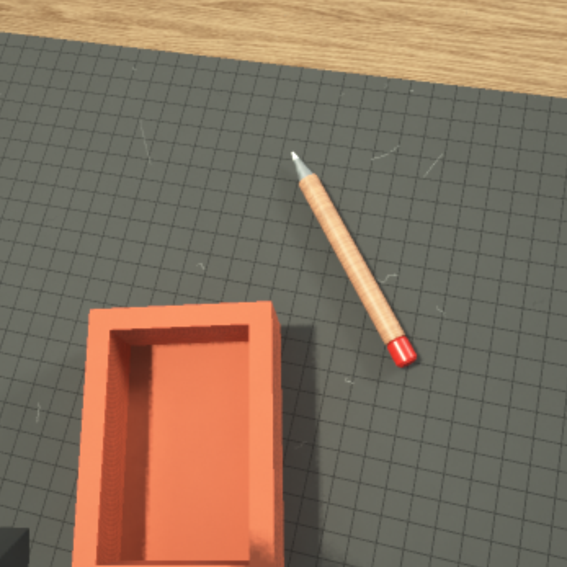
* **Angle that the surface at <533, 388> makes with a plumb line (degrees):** 90°
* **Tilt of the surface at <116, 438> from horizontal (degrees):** 90°
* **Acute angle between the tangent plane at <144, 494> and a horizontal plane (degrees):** 0°
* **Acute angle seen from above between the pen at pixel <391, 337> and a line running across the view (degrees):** 65°
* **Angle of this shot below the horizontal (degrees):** 70°
